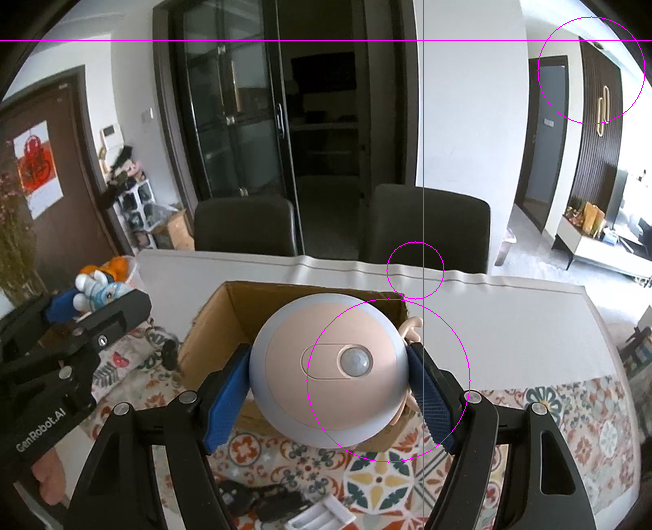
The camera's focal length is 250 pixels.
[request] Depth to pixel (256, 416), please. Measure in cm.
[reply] Approx. 22 centimetres.
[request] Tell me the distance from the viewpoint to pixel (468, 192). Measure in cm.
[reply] Approx. 117 centimetres.
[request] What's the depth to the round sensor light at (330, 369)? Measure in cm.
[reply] Approx. 9 centimetres.
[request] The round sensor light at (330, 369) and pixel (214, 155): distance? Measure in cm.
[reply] Approx. 181 centimetres.
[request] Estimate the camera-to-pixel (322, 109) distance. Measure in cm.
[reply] Approx. 261 centimetres.
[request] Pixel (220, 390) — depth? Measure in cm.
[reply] Approx. 8 centimetres.
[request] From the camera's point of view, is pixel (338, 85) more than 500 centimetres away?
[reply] No.
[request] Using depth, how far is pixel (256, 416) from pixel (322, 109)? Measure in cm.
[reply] Approx. 330 centimetres.
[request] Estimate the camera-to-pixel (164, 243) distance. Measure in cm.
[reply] Approx. 165 centimetres.
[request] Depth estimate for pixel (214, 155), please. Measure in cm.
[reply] Approx. 145 centimetres.
